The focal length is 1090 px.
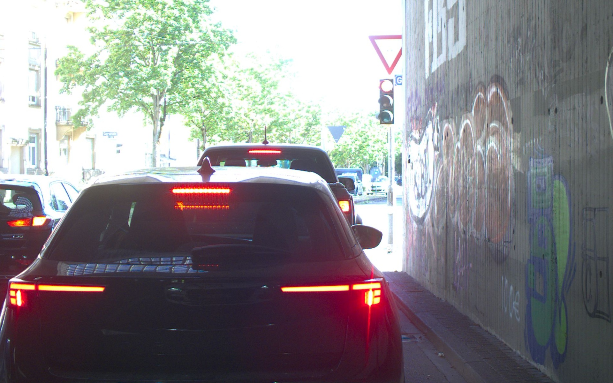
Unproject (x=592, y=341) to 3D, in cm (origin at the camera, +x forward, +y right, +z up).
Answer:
(664, 175, -93)

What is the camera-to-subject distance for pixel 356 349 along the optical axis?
4440 millimetres

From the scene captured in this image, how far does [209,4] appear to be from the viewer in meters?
54.7

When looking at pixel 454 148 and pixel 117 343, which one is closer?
pixel 117 343

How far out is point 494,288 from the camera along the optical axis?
9.74 meters

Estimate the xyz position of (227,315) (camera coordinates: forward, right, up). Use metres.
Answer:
(4.28, -0.30, -0.50)

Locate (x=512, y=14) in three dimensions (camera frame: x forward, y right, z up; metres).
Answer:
(8.94, 1.70, 1.41)

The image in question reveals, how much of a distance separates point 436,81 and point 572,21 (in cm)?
635

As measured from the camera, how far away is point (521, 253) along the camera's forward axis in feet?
28.3

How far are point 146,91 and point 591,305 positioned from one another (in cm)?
4847

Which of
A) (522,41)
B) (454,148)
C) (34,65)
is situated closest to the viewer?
(522,41)

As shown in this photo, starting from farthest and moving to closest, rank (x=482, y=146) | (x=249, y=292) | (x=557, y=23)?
(x=482, y=146) → (x=557, y=23) → (x=249, y=292)

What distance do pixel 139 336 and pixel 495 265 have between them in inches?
226

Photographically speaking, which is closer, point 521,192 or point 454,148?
point 521,192

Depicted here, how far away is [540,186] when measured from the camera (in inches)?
316

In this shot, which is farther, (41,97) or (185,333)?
(41,97)

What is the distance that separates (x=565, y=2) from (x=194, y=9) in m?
48.2

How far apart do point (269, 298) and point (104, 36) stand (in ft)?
178

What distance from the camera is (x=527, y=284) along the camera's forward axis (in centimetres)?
843

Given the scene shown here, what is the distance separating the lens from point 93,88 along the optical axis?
6580 centimetres

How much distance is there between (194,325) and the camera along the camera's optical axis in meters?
4.25

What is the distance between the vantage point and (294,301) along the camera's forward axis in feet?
14.0

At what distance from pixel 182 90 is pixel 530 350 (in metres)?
51.9
